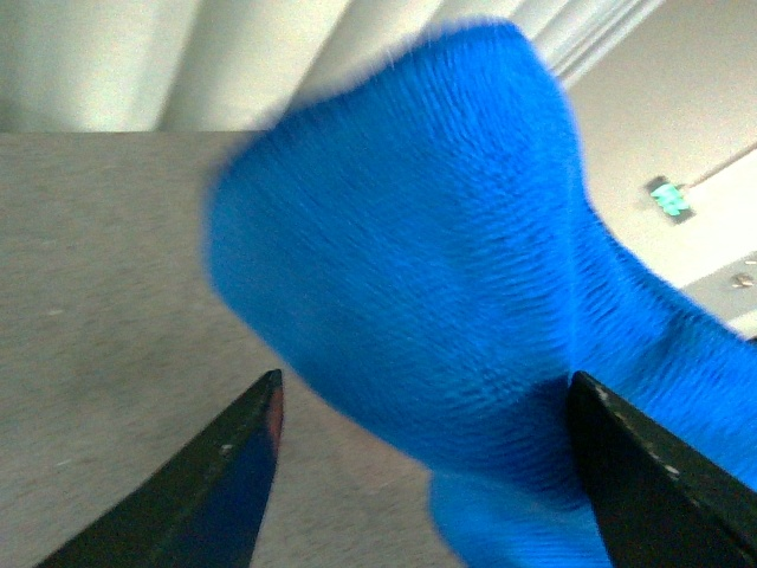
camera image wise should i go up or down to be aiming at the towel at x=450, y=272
up
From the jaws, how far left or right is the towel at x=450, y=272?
5 millimeters to the right
